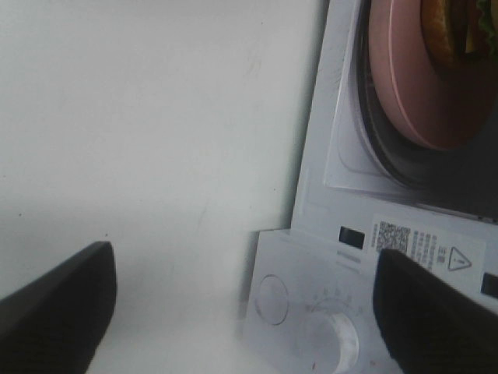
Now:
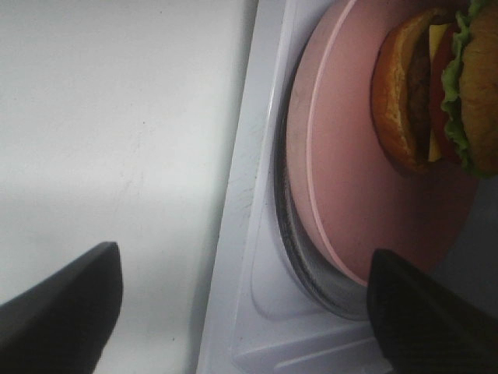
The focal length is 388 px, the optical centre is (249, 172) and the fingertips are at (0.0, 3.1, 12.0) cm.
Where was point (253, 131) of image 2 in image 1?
[339, 28]
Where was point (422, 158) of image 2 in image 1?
[459, 56]
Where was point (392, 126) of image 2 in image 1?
[438, 28]
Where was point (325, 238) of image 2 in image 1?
[398, 98]
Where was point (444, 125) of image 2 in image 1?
[478, 19]
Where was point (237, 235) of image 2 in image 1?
[328, 104]
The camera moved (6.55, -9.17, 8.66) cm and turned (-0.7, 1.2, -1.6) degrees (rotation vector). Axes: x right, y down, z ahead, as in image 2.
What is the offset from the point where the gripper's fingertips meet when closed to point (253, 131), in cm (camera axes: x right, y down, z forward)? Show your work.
In image 1: (339, 28)
Lens distortion: small
Corrected for the turn = (339, 28) rotated by (0.7, -1.2, 1.6) degrees = (335, 26)
Disparity in y = 26 - 131 = -105 px
Pixels from centre = 26 - 172 = -146 px
Depth = (focal length * move down - pixels from centre * move ahead) / disparity = (388 * (-9.17) - (-146) * 8.66) / (-105) = (-3557.96 - (-1264.36)) / (-105) = -2293.6 / (-105) = 21.8 cm
Right of the camera = (x - centre x) * depth / focal length = (253 - 249) * 21.8 / 388 = 0.2 cm
Down from the camera = (y - centre y) * depth / focal length = (131 - 172) * 21.8 / 388 = -2.3 cm
From the fingertips = (right, down, depth) - fingertips = (0.2, -2.3, 21.8) - (0.0, 3.1, 12.0) = (0.2, -5.4, 9.8) cm
Would the fingertips close on that exact spot? no
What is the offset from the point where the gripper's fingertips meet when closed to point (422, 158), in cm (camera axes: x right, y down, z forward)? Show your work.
In image 1: (459, 56)
Lens distortion: small
Corrected for the turn = (459, 56) rotated by (0.7, -1.2, 1.6) degrees = (453, 58)
Disparity in y = 58 - 158 = -100 px
Pixels from centre = 58 - 172 = -114 px
Depth = (focal length * move down - pixels from centre * move ahead) / disparity = (388 * (-9.17) - (-114) * 8.66) / (-100) = (-3557.96 - (-987.24)) / (-100) = -2570.72 / (-100) = 25.7 cm
Right of the camera = (x - centre x) * depth / focal length = (422 - 249) * 25.7 / 388 = 11.5 cm
Down from the camera = (y - centre y) * depth / focal length = (158 - 172) * 25.7 / 388 = -0.9 cm
From the fingertips = (right, down, depth) - fingertips = (11.5, -0.9, 25.7) - (0.0, 3.1, 12.0) = (11.5, -4.0, 13.7) cm
Would the fingertips close on that exact spot? no
